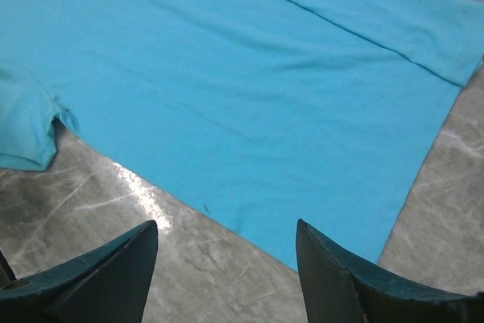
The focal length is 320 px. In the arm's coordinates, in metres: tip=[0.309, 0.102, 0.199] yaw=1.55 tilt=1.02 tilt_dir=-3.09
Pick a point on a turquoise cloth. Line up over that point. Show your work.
Turquoise cloth: at (273, 112)
Where the gripper would land: (254, 232)
Offset right in the image ≈ 0.023 m
Offset up in the image ≈ 0.131 m
Image right, in the arm's axes = (cos(yaw), sin(yaw)) = (cos(1.55), sin(1.55)) = (0.021, 1.000)
Image up, in the arm's axes = (-sin(yaw), cos(yaw)) = (-1.000, 0.021)
Move = offset right · image right + offset up · image up = 0.023 · (0.021, 1.000) + 0.131 · (-1.000, 0.021) = (-0.131, 0.026) m
Target = tip + move = (0.309, 0.102) + (-0.131, 0.026) = (0.178, 0.128) m
Distance to move = √((-0.131)² + 0.026²) = 0.134 m
Already lined up (within 0.02 m)? 0.134 ≥ 0.02, so no
